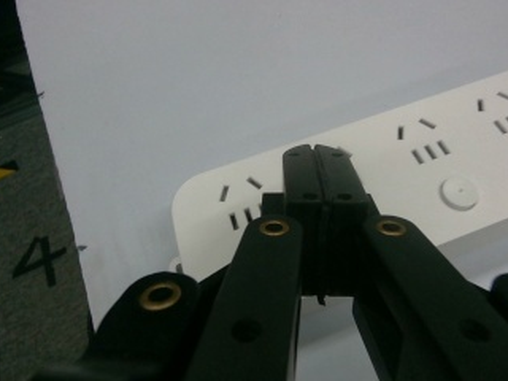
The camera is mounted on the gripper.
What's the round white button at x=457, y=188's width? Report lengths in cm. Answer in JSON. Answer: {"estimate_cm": 1.5}
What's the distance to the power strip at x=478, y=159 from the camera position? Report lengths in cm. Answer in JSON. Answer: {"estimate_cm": 14.9}
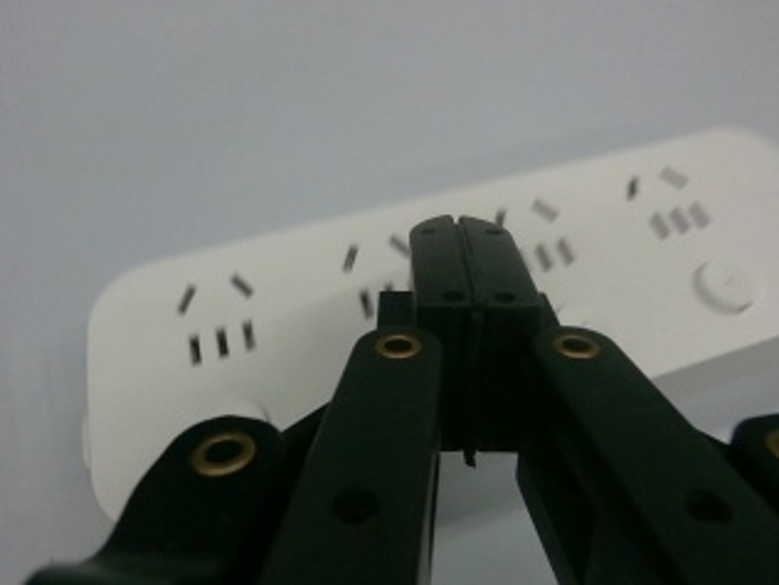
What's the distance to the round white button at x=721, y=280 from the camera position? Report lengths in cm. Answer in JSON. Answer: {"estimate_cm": 13.9}
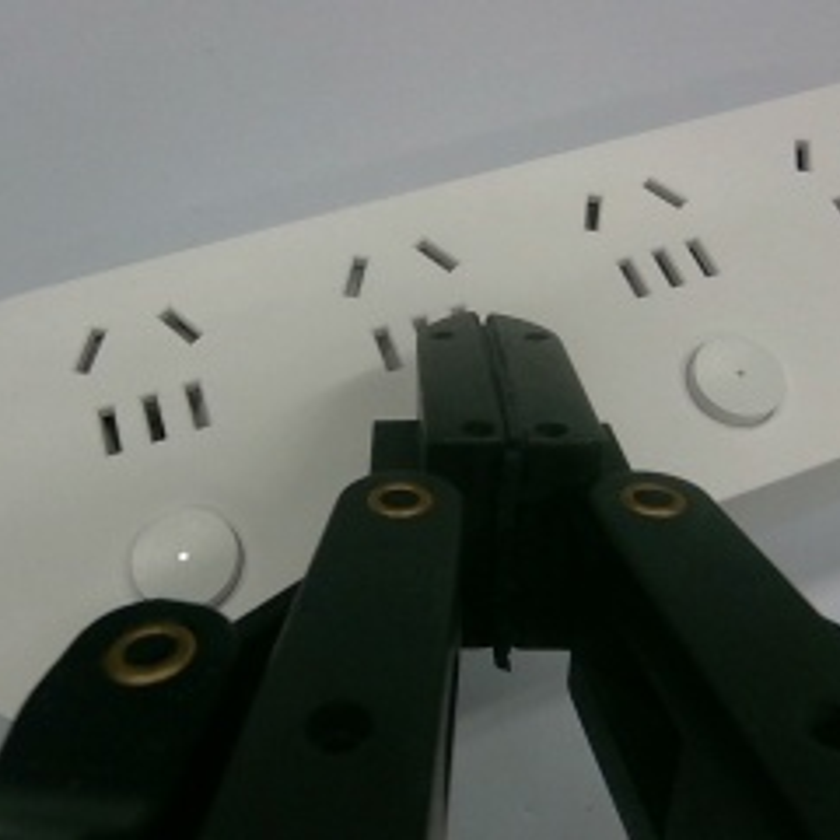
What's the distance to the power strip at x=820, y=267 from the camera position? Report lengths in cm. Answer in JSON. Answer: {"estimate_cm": 12.6}
